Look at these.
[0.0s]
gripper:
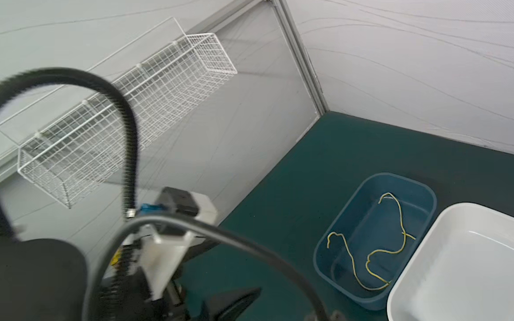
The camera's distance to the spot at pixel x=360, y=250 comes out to 57.0 centimeters.
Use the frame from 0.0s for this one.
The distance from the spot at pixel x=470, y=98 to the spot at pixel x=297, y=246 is 48.1 centimeters.
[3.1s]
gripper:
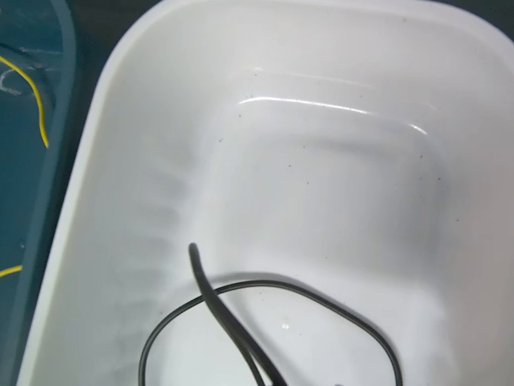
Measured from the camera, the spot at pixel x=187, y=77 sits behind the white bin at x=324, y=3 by 4.0 centimeters.
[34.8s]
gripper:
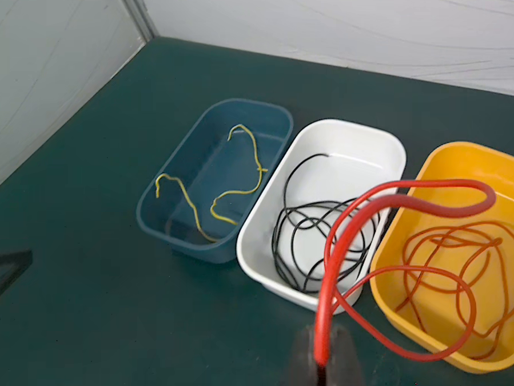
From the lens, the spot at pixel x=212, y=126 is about 66.4 centimeters away.
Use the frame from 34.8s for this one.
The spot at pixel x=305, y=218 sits 55.3 centimeters from the camera.
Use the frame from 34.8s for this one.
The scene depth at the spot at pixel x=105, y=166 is 74.2 centimeters.
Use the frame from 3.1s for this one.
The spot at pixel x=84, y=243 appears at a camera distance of 14.3 centimeters.
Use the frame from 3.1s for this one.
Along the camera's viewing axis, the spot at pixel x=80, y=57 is 15.0 centimeters out.
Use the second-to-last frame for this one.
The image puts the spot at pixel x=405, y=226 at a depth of 15.4 centimeters.
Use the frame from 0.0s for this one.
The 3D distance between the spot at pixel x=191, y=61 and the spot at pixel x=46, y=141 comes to 31.0 centimeters.
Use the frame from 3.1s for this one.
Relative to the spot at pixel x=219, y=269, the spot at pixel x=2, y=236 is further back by 4.8 centimeters.
